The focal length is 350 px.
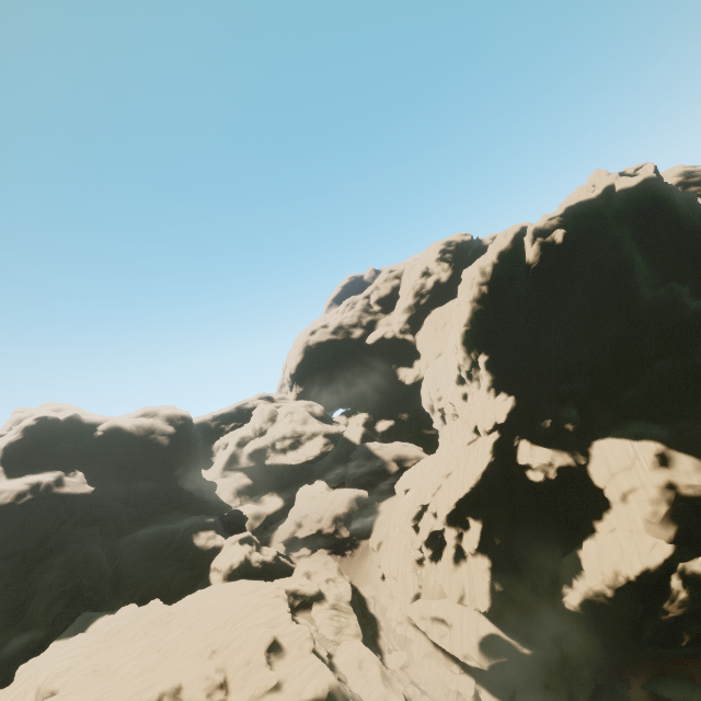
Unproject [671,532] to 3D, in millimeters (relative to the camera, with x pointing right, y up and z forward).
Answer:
(25724, -14593, 28047)

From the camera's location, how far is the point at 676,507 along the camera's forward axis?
28.5 meters

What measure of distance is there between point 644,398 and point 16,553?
7542 centimetres

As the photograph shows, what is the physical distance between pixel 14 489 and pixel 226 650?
39.3 meters

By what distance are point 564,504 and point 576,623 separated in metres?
9.73

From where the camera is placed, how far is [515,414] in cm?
3997

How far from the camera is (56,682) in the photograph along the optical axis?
92.7 ft

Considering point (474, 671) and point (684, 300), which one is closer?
point (474, 671)

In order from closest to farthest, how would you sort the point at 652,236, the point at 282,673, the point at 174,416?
the point at 282,673
the point at 652,236
the point at 174,416

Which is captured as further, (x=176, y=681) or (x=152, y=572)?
(x=152, y=572)

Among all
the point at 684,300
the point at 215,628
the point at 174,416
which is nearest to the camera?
the point at 215,628

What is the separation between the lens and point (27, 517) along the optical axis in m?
45.8

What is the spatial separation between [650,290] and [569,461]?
23506 millimetres

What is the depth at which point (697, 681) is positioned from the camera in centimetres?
2738

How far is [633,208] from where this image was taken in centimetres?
4256

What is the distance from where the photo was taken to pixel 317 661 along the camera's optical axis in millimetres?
30828

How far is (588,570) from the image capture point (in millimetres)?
29891

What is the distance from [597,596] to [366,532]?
42005 mm

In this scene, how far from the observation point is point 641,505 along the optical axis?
29.6m

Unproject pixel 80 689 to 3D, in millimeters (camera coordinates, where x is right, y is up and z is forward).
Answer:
(-21063, -26447, 27344)

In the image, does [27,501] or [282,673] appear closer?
[282,673]

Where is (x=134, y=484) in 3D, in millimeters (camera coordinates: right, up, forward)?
(-38053, -23603, 61656)

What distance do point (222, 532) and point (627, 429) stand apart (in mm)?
58079
